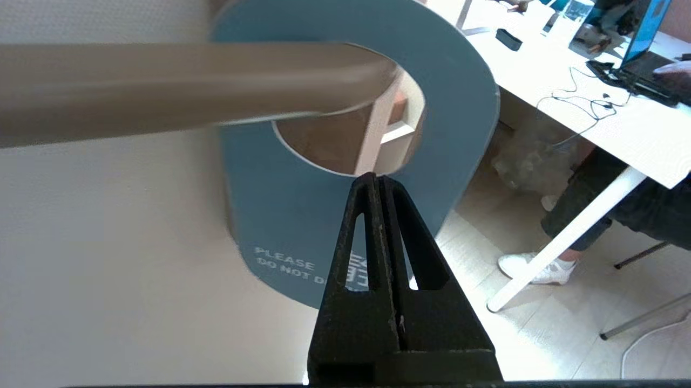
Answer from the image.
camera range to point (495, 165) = 182.7 centimetres
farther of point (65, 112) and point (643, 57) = point (643, 57)
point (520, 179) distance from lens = 171.2 centimetres
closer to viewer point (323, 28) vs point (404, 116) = point (323, 28)
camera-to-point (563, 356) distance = 120.6 centimetres
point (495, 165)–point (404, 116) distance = 86.6 centimetres
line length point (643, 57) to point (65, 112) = 147.6 centimetres
